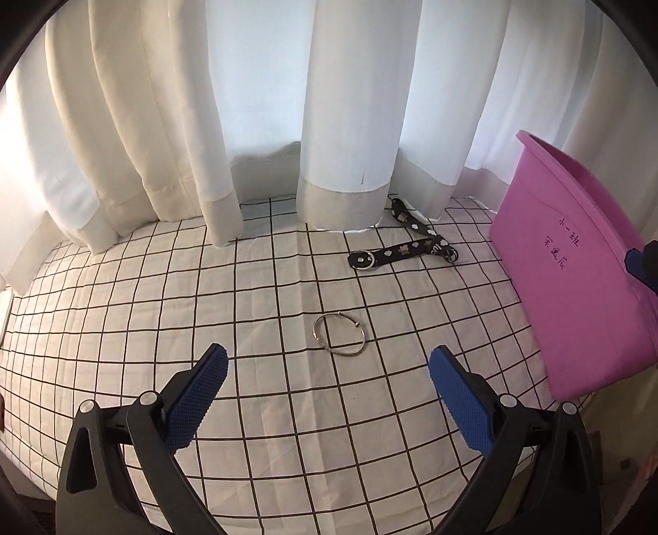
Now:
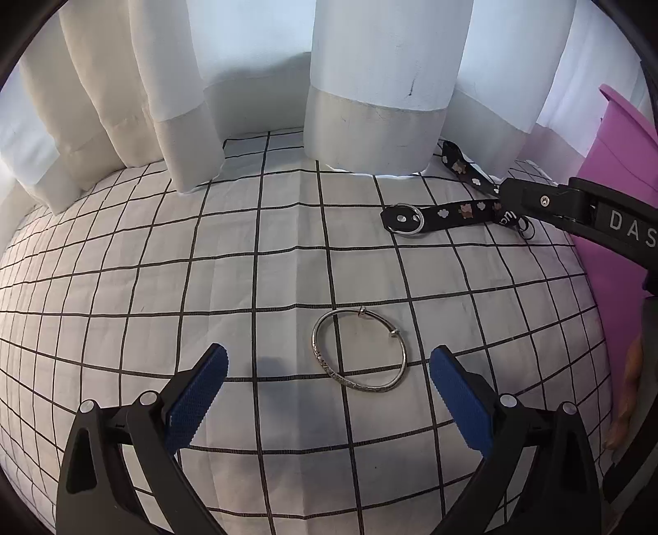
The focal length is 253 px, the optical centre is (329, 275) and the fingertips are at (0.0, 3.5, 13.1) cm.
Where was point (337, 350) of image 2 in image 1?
[326, 335]
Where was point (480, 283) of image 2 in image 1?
[412, 294]
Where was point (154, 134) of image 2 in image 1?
[190, 202]
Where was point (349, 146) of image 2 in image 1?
[326, 215]
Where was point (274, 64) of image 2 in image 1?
[273, 151]
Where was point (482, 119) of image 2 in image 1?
[420, 177]
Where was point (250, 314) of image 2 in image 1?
[277, 319]
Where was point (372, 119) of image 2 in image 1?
[339, 199]
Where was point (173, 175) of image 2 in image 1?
[212, 236]
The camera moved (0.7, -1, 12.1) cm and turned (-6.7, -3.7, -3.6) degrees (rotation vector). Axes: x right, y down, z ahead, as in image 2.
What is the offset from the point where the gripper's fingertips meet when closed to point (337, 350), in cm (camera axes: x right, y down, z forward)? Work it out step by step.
In image 1: (326, 335)
Lens distortion: small
Without the rotation = (326, 335) rotated by (6.7, 3.7, 3.6) degrees = (339, 305)
Disparity in y = 305 - 350 = -45 px
Pixels from centre = 305 - 275 = 30 px
Depth = (focal length · move down - pixels from centre · move ahead) / disparity = (253 · (-1) - 30 · 12.1) / (-45) = (-253 - 363) / (-45) = -616 / (-45) = 13.7 cm
Right of the camera = (x - centre x) · depth / focal length = (337 - 329) · 13.7 / 253 = 0.4 cm
Down from the camera = (y - centre y) · depth / focal length = (350 - 275) · 13.7 / 253 = 4.1 cm
Offset = (right, down, depth) - fingertips = (0.4, 4.1, 13.7) - (0.0, 3.5, 13.1) = (0.4, 0.6, 0.6) cm
Would closing now pinch that exact spot? yes
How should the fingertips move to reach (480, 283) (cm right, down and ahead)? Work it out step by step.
In image 1: (412, 294)
Lens distortion: too large to triangulate
Estimated depth ≈ 15.9 cm
Right of the camera ≈ 10.9 cm
Down from the camera ≈ 0.6 cm
Offset = (right, down, depth) - fingertips = (10.9, 0.6, 15.9) - (0.0, 3.5, 13.1) = (10.9, -2.9, 2.8) cm
Would closing now pinch that exact spot? no
